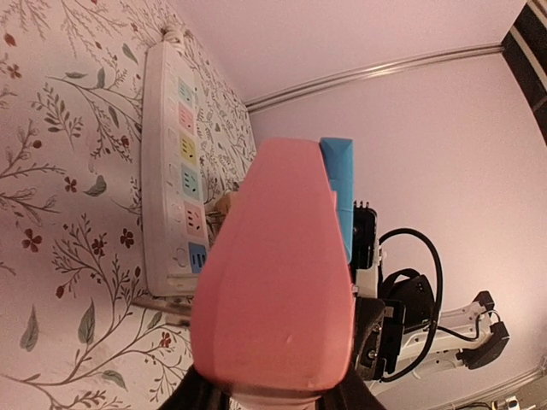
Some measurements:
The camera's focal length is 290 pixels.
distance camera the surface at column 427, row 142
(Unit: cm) About 74.3 cm.
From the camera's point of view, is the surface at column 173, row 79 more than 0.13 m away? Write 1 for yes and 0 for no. 1
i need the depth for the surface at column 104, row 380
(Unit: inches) 5.8 in from the camera.
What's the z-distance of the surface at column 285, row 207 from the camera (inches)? The depth is 3.3 in.
